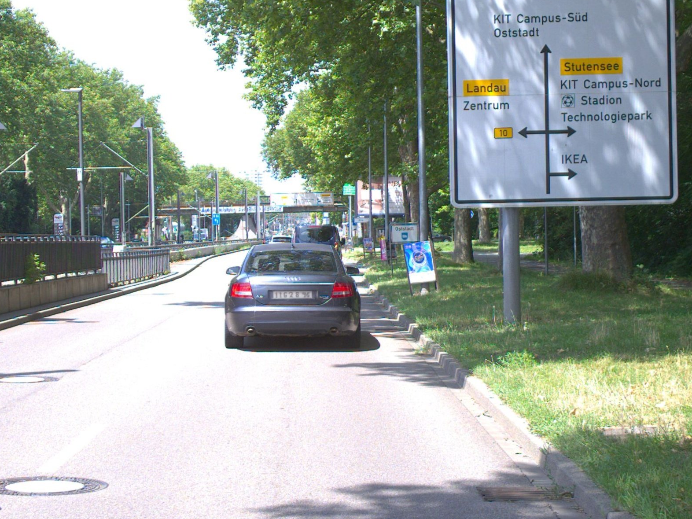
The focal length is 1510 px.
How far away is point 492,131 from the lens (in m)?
21.9

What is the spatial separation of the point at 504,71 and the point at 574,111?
1.16m

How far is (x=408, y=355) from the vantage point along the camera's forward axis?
64.1 feet

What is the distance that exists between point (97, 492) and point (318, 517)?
1684 mm

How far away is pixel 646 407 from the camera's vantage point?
11.5m

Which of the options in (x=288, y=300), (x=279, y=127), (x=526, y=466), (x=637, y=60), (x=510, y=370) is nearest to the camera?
(x=526, y=466)

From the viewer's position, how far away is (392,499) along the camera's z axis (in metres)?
8.90

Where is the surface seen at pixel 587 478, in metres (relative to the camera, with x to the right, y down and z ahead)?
(1.44, 1.30, 9.03)

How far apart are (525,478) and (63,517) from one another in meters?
3.10

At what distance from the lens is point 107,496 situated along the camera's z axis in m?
9.03

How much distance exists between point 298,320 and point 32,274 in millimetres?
11151

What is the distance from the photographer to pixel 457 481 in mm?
9646

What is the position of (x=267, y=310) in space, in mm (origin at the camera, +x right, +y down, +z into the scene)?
(-982, 640, 19005)

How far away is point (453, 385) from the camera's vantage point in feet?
51.7

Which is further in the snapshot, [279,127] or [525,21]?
[279,127]

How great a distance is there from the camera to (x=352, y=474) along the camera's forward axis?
9.81 meters

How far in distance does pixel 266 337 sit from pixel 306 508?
11159mm

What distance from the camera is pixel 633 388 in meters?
12.9

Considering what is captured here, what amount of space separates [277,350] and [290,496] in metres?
11.4

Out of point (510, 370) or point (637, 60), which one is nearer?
point (510, 370)

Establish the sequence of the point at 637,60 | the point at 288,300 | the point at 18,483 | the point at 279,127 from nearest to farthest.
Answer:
the point at 18,483 < the point at 288,300 < the point at 637,60 < the point at 279,127

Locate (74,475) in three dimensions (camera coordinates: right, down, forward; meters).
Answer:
(-1.77, 1.39, 9.77)

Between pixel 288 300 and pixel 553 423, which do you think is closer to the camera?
pixel 553 423
